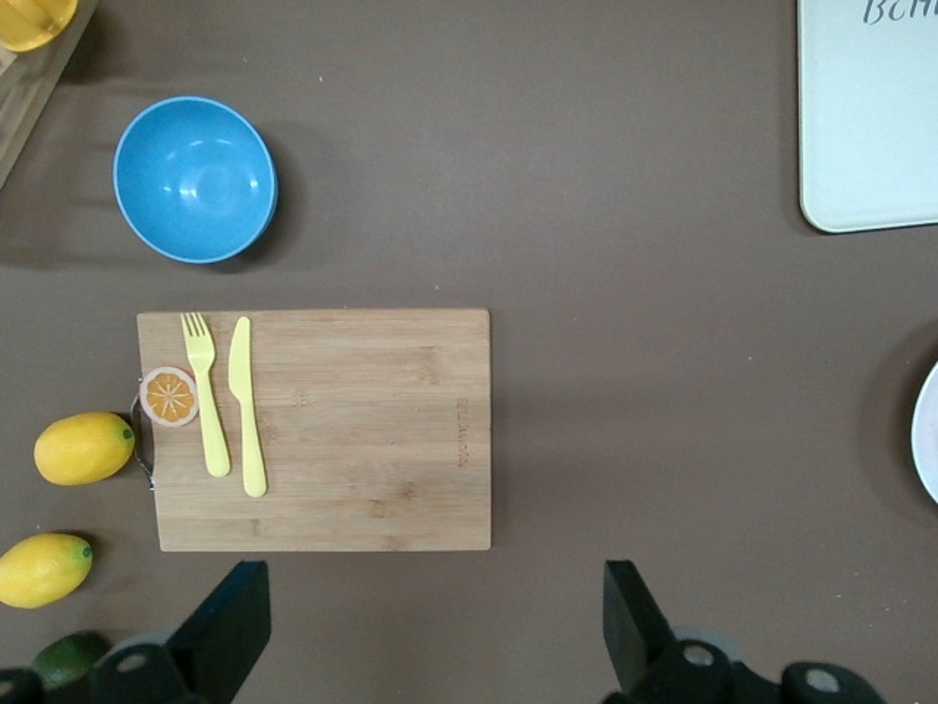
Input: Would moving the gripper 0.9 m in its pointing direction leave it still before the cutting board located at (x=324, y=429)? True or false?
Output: False.
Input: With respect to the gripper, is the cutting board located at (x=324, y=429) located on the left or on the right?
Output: Left.
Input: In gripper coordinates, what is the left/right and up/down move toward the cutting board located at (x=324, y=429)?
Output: 0.132 m left and 0.038 m down.
